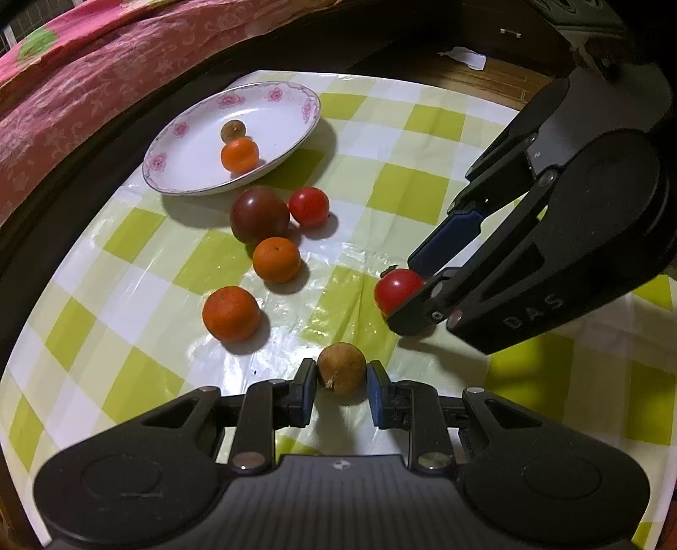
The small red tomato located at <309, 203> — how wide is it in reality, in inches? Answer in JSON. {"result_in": 1.1}
